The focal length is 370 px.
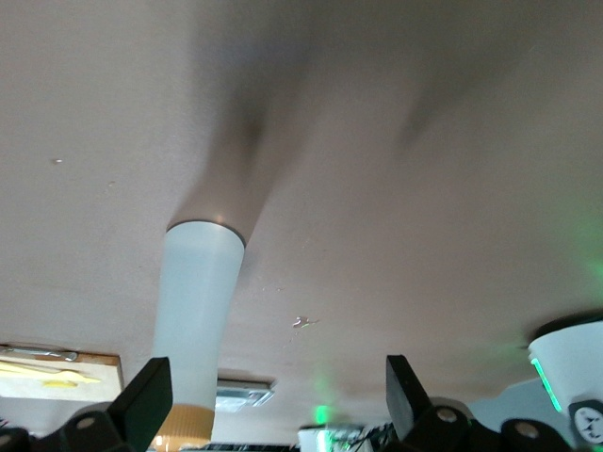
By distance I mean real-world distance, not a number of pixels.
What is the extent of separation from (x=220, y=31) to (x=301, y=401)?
3.079 feet

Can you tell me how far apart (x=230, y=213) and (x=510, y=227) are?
0.237 meters

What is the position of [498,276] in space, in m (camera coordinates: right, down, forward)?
(0.206, 0.052, 0.383)

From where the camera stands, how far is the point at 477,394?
2.856ft

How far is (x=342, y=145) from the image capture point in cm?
23.7

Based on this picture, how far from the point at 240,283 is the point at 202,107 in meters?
0.224

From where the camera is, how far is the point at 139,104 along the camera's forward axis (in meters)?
0.210

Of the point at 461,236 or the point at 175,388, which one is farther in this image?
the point at 461,236

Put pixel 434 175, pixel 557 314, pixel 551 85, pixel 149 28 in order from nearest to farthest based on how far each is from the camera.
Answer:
pixel 149 28, pixel 551 85, pixel 434 175, pixel 557 314

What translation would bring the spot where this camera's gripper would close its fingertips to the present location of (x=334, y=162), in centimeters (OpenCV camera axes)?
(3.1, -10.4, 8.5)

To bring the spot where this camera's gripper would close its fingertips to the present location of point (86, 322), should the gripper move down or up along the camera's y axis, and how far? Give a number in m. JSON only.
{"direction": "down", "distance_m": 0.068}

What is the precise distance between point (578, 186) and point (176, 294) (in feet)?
1.022

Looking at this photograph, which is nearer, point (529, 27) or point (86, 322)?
point (529, 27)

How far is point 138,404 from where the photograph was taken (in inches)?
4.70

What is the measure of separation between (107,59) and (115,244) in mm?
190

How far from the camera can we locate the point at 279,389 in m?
0.822

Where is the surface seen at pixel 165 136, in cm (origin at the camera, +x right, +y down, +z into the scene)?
(-8.8, -5.8, 23.0)

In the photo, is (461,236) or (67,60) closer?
(67,60)

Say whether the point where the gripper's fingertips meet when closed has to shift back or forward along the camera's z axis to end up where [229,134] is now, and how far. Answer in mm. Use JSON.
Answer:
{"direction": "forward", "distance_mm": 65}

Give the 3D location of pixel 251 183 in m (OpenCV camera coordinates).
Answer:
(-0.038, -0.032, 0.266)

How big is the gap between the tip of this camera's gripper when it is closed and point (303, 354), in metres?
0.467

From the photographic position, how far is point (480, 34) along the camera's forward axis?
178mm

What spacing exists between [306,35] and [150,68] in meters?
0.085

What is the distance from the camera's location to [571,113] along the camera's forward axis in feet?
0.709

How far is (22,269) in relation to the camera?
0.370 metres

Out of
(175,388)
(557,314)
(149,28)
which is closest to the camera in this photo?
(149,28)

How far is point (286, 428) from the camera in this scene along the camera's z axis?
1.353m
